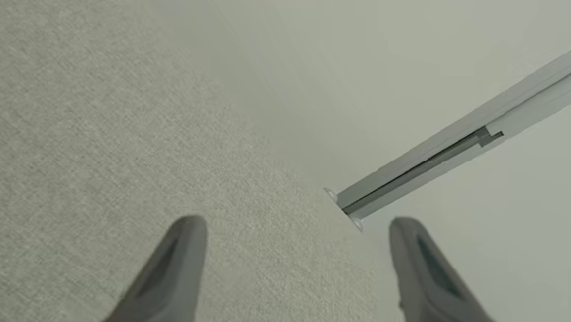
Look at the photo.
The z-distance from the camera to the spot at 392,35 is 0.664 m.
Measured point to point, the spot at 501,206 and the spot at 438,103 are 0.208 m apart.
Relative to the camera, the spot at 474,268 sits at a depth of 0.811 m.
Of the spot at 299,183 and the spot at 501,206, the lower depth value goes to the spot at 299,183.
Looking through the camera, the spot at 438,103 is about 0.695 m away.
Of the spot at 86,132 and the spot at 517,199, the lower depth value goes to the spot at 86,132.
